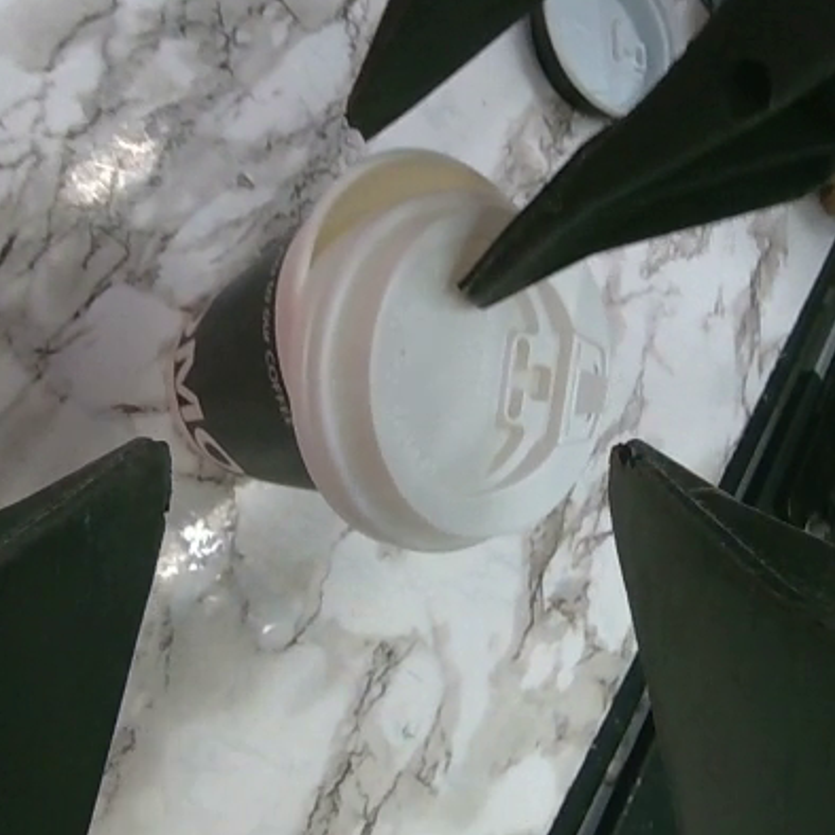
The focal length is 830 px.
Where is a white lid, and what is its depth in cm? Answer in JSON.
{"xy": [446, 414], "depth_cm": 18.0}
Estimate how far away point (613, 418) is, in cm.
40.2
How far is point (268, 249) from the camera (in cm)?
29.9
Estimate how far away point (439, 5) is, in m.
0.171
